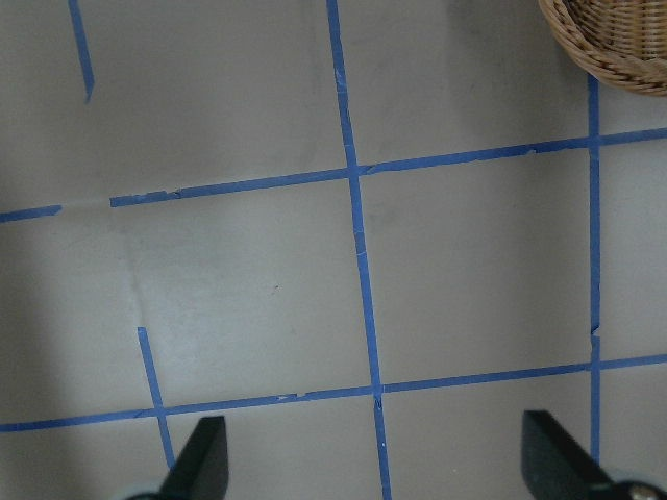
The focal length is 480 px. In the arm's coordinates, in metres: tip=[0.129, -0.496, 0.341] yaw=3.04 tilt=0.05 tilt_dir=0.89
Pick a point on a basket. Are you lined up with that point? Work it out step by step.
Basket: at (615, 39)
Going straight down, the gripper lands at: (356, 255)
Error right in the picture ~ 0.237 m
Error up in the picture ~ 0.200 m
Picture right, in the arm's axes = (cos(yaw), sin(yaw)) = (cos(3.04), sin(3.04)) = (-0.995, 0.101)
Picture up, in the arm's axes = (-sin(yaw), cos(yaw)) = (-0.101, -0.995)
Move = error right * picture right + error up * picture up = 0.237 * (-0.995, 0.101) + 0.200 * (-0.101, -0.995) = (-0.256, -0.175) m
Goal = tip + move = (0.129, -0.496) + (-0.256, -0.175) = (-0.127, -0.671) m
Distance to move = sqrt((-0.256)**2 + (-0.175)**2) = 0.310 m
Lined up (within 0.02 m)? 0.310 >= 0.02, so no
